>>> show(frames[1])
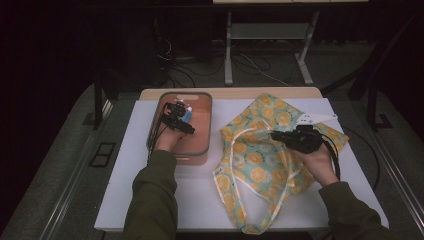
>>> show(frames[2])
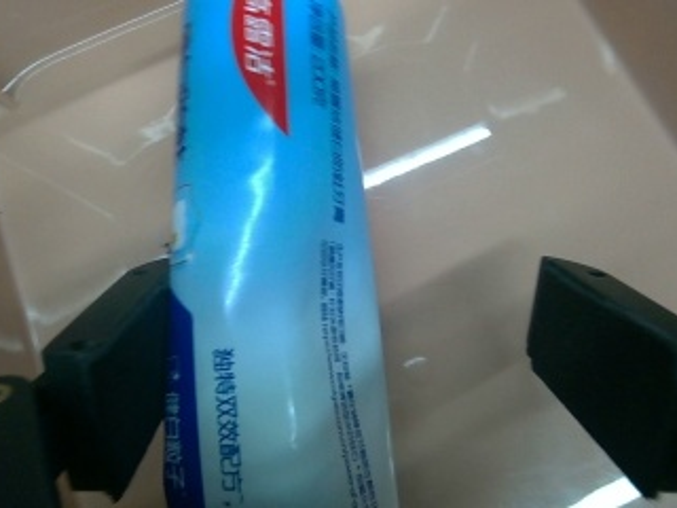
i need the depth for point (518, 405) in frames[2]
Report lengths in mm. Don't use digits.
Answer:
One hundred fifty-three millimetres
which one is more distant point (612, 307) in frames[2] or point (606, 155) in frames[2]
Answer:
Point (606, 155) in frames[2]
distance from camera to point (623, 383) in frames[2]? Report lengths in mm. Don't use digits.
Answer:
Eighty-seven millimetres
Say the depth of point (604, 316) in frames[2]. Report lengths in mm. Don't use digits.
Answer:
Ninety millimetres
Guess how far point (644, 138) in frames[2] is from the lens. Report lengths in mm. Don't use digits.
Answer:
One hundred sixty-nine millimetres
